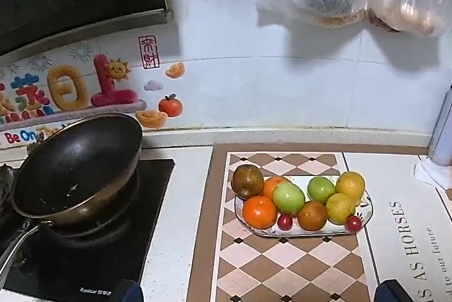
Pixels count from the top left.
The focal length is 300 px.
Prompt: If this photo were printed on thin paper and viewed through the back against a light, would the black wok at [74, 174] appear to the left or right of the green apple at [288, 198]?
Response: right

Prompt: When a scanner sweeps this picture from top to bottom, does it reach the dark stove at [77, 266] earlier than the green apple at [288, 198]?
Response: no

Prompt: Counting pixel columns from the left edge, does the plate at [364, 209] come after the middle column?
Response: yes

Prompt: Turning the camera which way, right or left, would succeed in moving the dark stove at [77, 266] toward the centre of the frame?
Response: left

Prompt: Scanning the image right to left, which of the green apple at [288, 198] or the dark stove at [77, 266] would the arm reach last?
Response: the dark stove

